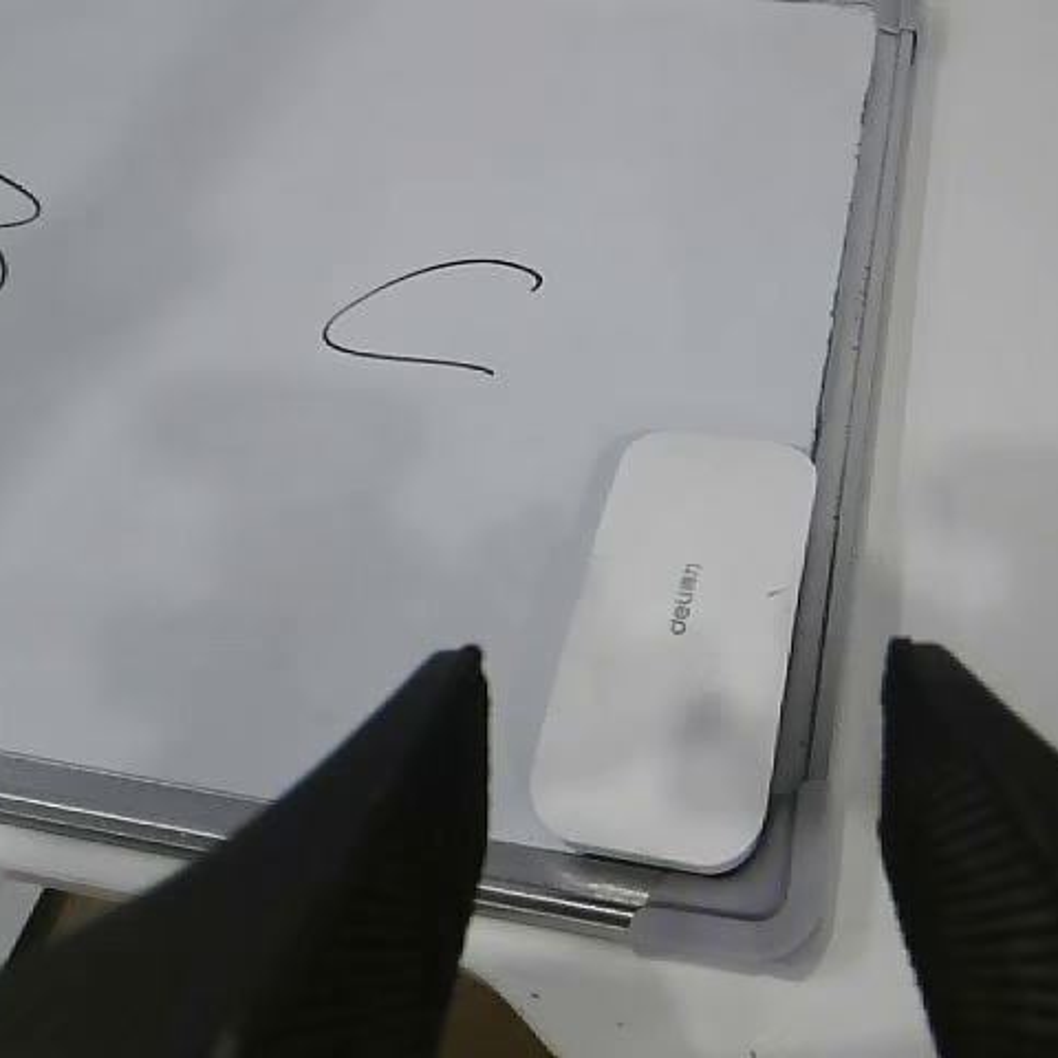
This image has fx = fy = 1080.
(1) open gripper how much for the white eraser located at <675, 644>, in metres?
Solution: 0.060m
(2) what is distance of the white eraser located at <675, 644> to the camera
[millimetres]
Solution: 293mm
